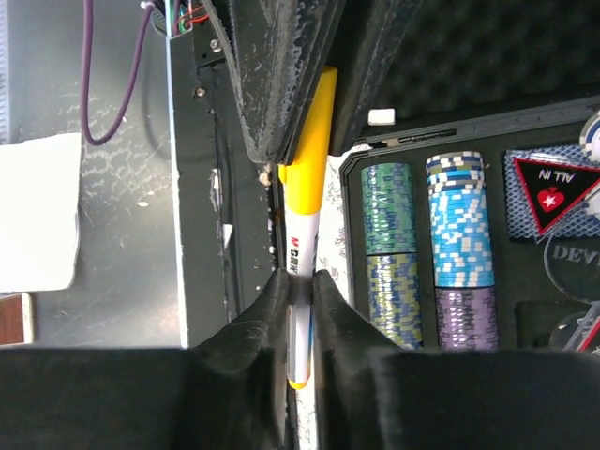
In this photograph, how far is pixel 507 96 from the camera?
287 mm

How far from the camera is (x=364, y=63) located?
0.298 ft

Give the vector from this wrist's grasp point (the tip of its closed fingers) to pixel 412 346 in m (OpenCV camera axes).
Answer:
(0.083, 0.070, 0.149)

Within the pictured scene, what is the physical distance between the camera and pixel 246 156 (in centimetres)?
44.0

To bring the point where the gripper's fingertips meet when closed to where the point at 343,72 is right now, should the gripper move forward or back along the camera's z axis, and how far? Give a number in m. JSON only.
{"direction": "back", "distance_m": 0.054}

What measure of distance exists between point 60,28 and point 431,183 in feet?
1.968

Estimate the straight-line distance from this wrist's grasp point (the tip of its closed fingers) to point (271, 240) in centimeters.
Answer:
27.4

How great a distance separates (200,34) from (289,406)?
16.69 inches

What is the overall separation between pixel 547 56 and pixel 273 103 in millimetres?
259

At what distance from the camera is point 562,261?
0.260 meters

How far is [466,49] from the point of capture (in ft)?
0.920

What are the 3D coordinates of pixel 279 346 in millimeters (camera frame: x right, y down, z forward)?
(-5, 31, 104)

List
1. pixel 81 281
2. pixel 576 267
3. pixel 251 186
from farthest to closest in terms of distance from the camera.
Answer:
pixel 81 281
pixel 251 186
pixel 576 267

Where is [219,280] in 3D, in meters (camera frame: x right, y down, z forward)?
(-0.088, 0.061, 0.446)

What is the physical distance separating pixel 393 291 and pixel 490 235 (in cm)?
7.9

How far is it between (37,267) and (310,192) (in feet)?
1.969

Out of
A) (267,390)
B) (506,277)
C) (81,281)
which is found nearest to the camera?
(267,390)

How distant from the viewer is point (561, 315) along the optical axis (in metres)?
0.271

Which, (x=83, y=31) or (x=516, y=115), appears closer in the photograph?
(x=516, y=115)

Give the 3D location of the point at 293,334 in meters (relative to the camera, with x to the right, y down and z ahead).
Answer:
(-0.002, 0.040, 0.146)

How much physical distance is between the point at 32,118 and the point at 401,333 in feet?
2.047

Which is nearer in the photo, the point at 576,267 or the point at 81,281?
the point at 576,267

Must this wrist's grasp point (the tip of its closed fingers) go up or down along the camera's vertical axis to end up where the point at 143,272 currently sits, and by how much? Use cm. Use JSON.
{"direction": "down", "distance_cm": 3.8}

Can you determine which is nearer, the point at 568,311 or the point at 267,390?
the point at 267,390

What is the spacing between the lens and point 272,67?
8.7cm

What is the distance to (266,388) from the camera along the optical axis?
76 mm

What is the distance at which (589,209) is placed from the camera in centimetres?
26.0
